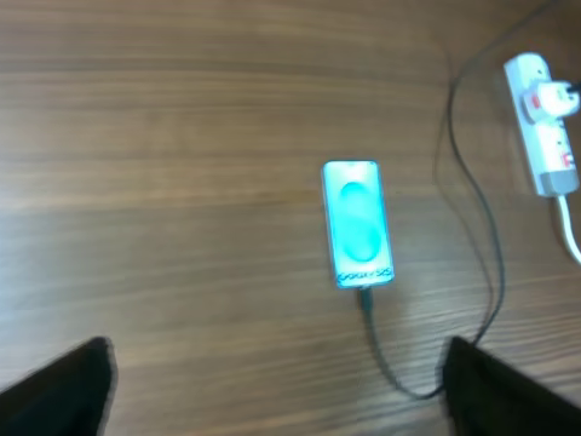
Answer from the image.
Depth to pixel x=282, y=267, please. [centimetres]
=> 42.3 cm.
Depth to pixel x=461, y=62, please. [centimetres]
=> 56.4 cm.
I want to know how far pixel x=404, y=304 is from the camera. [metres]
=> 0.460 m.
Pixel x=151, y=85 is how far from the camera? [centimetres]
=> 41.7 cm.
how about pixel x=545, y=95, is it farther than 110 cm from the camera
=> No.
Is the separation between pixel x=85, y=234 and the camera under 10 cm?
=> No.
